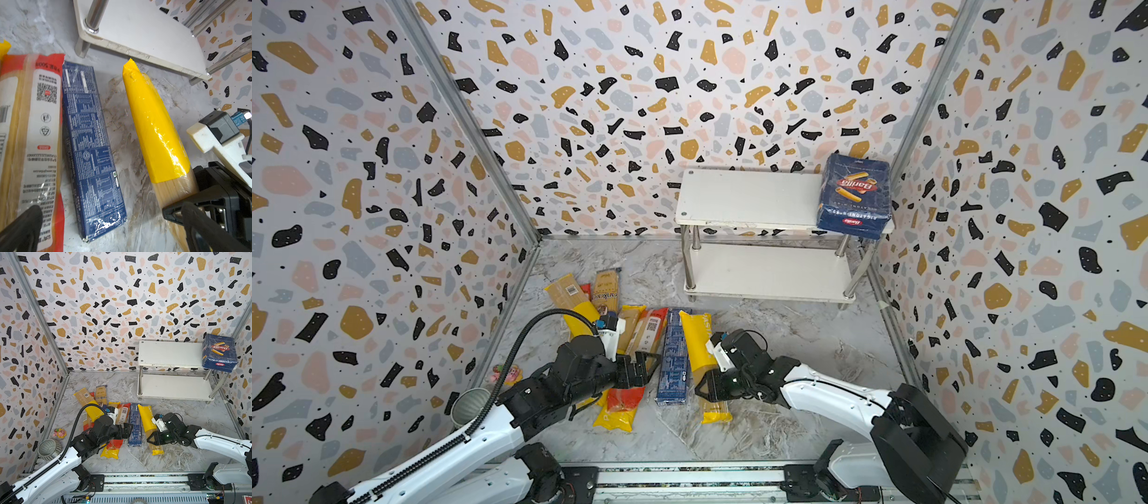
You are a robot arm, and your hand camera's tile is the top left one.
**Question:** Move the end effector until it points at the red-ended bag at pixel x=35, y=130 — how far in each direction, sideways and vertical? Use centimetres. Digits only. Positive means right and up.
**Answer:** [-8.5, 1.7]

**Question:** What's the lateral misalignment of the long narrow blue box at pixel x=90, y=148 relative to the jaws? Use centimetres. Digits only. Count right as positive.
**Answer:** -3.3

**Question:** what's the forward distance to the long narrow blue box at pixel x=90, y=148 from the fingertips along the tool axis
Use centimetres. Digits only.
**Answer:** 12.7

